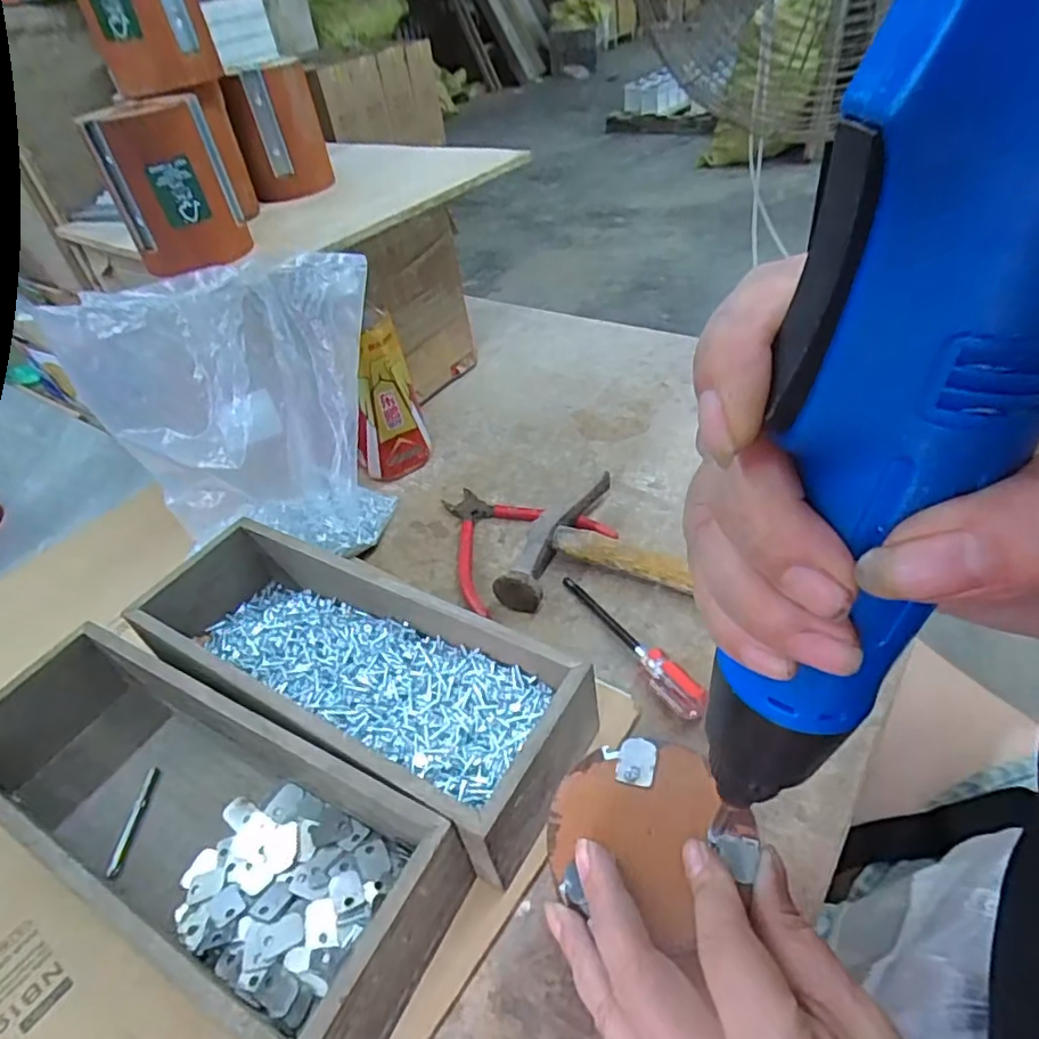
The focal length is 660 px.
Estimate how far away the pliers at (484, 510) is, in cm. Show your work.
Edges: (458, 538), (618, 538)
True size across the view ≈ 12.7 cm
Size in pixels = 618 − 458 = 160 px
Distance = focal length × true size / size in pixels = 660 × 12.7 / 160 = 52.4 cm
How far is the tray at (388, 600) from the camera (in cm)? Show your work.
Edges: (193, 554), (552, 799)
True size across the view ≈ 25.8 cm
Size in pixels = √((552 − 193)² + (799 − 554)²) = 435 px
Distance = focal length × true size / size in pixels = 660 × 25.8 / 435 = 39.1 cm
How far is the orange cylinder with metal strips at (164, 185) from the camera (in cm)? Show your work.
Edges: (132, 100), (201, 269)
True size across the view ≈ 12.9 cm
Size in pixels = √((201 − 132)² + (269 − 100)²) = 183 px
Distance = focal length × true size / size in pixels = 660 × 12.9 / 183 = 46.5 cm
